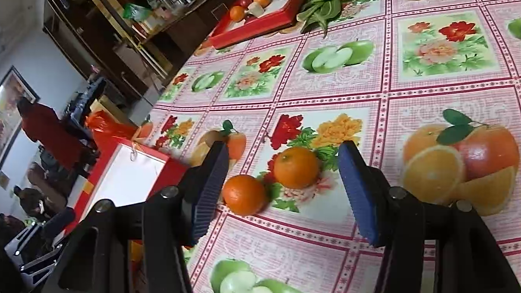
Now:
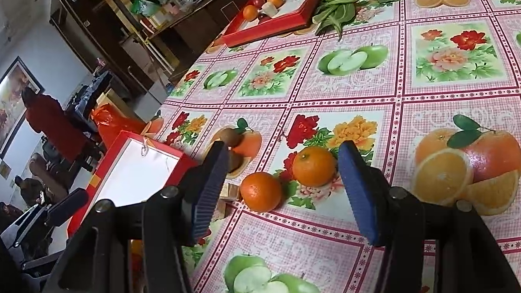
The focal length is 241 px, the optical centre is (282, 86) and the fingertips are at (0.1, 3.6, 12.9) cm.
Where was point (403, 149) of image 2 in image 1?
[390, 147]
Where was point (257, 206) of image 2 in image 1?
[240, 209]
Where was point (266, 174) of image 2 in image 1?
[249, 177]
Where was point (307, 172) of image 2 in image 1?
[288, 173]
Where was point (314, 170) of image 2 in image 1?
[295, 171]
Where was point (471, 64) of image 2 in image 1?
[461, 56]
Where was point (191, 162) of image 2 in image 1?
[179, 165]
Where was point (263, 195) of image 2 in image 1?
[245, 198]
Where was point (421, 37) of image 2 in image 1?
[408, 31]
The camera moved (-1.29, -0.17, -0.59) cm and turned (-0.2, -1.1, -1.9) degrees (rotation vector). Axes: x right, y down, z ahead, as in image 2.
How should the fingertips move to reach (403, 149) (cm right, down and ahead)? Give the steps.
In image 1: (390, 147)
Lens distortion: too large to triangulate
Depth ≈ 16.4 cm
Right of the camera ≈ 9.4 cm
Down from the camera ≈ 4.9 cm
Offset = (right, down, depth) - fingertips = (9.4, 4.9, 16.4) - (0.1, 3.6, 12.9) = (9.3, 1.3, 3.5) cm
Between the fingers? no
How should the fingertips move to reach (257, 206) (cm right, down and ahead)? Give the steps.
In image 1: (240, 209)
Lens distortion: too large to triangulate
Depth ≈ 17.2 cm
Right of the camera ≈ -1.9 cm
Down from the camera ≈ 9.5 cm
Offset = (right, down, depth) - fingertips = (-1.9, 9.5, 17.2) - (0.1, 3.6, 12.9) = (-2.0, 5.9, 4.3) cm
Between the fingers? no
